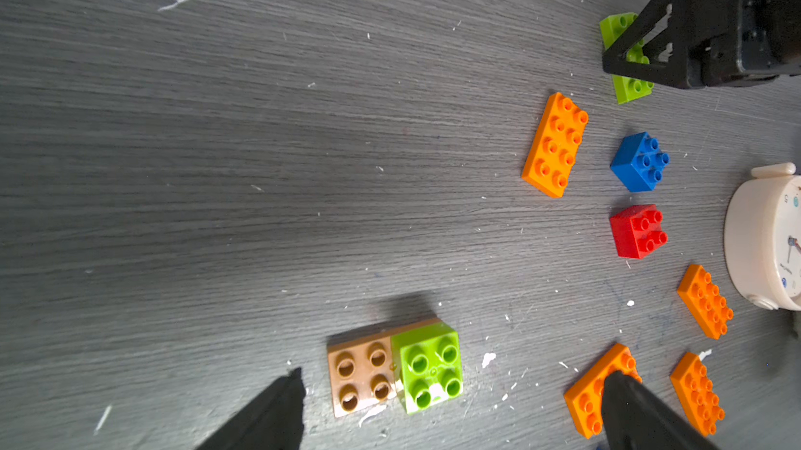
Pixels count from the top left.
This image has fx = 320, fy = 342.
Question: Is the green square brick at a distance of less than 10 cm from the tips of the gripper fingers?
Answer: yep

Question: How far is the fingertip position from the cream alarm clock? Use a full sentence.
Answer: The cream alarm clock sits 38.7 cm from the gripper's fingertips.

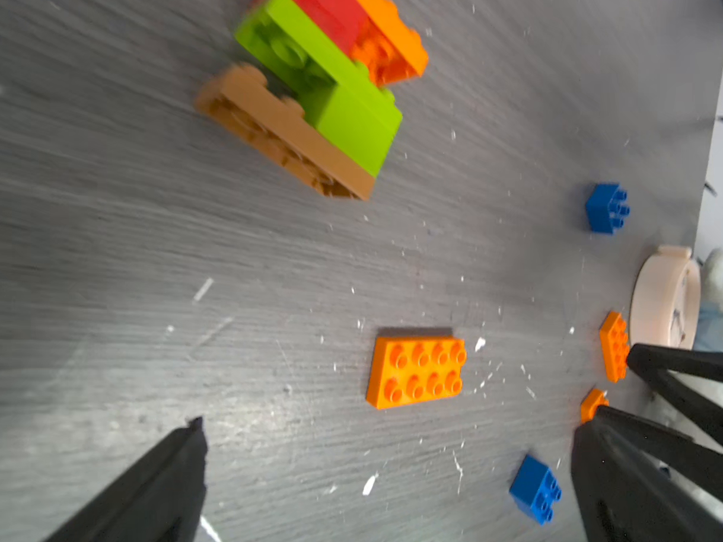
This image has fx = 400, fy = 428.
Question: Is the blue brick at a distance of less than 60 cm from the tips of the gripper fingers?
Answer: yep

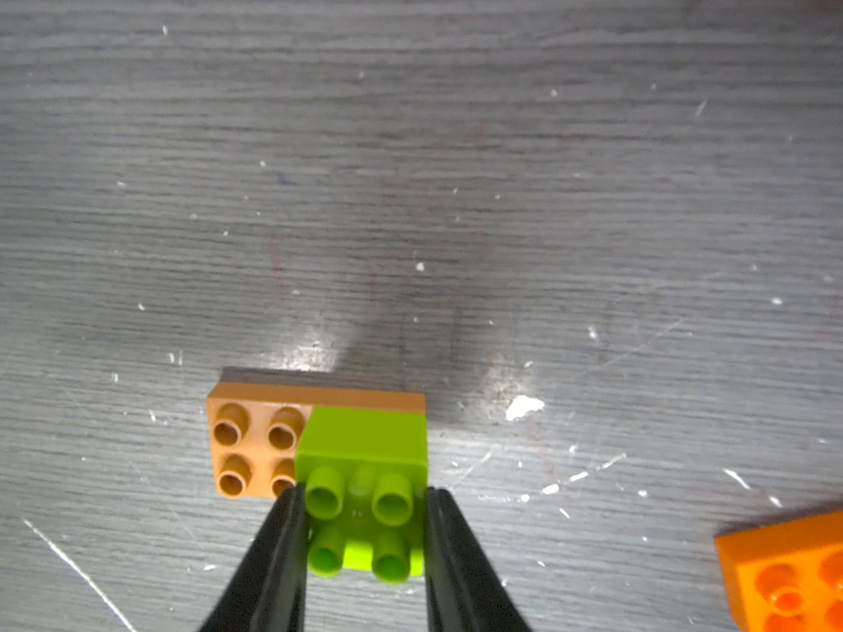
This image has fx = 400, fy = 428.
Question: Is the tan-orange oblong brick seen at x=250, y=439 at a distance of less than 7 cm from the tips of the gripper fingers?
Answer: yep

